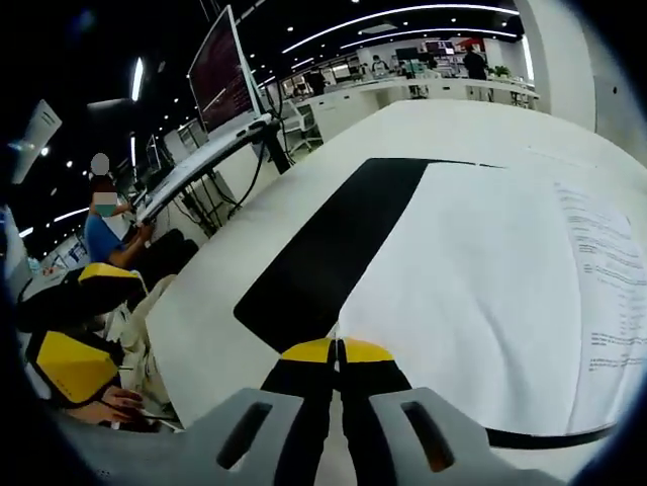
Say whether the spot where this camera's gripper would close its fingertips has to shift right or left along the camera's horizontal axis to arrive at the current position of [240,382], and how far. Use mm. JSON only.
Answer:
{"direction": "left", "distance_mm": 78}

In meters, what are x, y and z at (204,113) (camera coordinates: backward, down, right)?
(-0.417, -0.365, -0.347)

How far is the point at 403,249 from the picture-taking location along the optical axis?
179 mm

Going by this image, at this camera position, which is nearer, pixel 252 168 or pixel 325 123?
pixel 252 168

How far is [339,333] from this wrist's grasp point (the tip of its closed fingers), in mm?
19

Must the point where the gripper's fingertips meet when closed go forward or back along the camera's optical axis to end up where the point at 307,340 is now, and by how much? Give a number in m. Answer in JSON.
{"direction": "forward", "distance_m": 0.023}

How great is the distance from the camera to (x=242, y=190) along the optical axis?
172.5 cm

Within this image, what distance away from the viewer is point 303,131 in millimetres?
2641

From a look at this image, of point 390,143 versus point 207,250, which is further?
point 390,143

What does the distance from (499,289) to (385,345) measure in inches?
3.62

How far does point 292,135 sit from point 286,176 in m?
2.965

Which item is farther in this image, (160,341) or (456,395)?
(160,341)

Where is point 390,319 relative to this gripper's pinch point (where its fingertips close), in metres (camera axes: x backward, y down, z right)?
(-0.012, -0.013, 0.036)

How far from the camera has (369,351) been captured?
92mm

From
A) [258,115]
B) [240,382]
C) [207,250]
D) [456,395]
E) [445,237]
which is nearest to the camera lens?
[456,395]

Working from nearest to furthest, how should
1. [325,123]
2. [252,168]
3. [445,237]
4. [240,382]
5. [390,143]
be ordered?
[240,382], [445,237], [390,143], [252,168], [325,123]

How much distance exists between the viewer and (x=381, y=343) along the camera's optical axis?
0.418 feet

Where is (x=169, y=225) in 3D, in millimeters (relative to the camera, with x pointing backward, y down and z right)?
(-1248, -173, -1216)

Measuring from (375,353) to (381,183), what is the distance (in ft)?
0.763

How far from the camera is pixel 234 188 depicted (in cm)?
166.3

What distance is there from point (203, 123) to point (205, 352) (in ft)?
1.984

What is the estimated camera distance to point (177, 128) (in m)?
3.732

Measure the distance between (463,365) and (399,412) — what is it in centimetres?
7.9

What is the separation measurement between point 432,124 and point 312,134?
2.829m

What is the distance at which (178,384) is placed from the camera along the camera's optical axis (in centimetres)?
14.2

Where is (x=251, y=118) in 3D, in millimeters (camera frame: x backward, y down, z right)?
(-287, -213, -134)

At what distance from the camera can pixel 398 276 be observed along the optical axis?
0.161 metres
